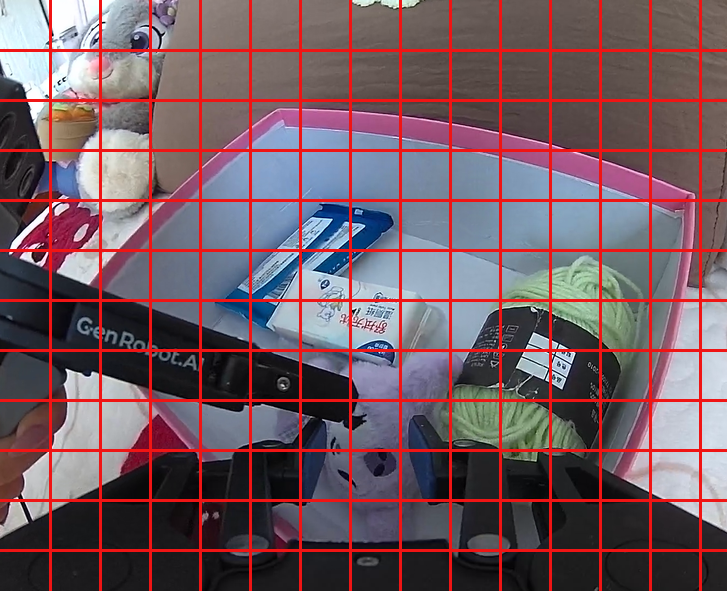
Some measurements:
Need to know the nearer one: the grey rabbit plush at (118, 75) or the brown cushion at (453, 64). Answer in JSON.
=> {"estimate": "brown cushion"}
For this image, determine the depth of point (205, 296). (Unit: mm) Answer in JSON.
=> {"estimate_mm": 302}
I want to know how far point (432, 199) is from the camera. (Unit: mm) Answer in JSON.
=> {"estimate_mm": 269}
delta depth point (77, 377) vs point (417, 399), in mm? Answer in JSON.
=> {"estimate_mm": 155}
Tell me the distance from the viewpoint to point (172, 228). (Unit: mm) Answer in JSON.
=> {"estimate_mm": 261}
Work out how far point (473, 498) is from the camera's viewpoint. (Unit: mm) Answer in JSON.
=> {"estimate_mm": 68}
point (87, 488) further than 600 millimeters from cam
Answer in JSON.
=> {"estimate": false}
